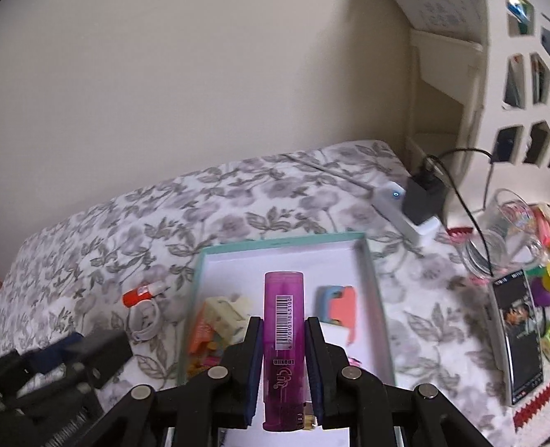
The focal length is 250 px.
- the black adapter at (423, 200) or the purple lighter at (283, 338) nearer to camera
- The purple lighter is closest.
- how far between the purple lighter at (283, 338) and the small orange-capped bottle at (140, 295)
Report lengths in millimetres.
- About 308 mm.
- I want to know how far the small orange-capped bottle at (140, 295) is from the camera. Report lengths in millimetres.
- The depth is 331 mm.
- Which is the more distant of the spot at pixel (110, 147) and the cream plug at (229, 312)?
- Looks like the spot at pixel (110, 147).
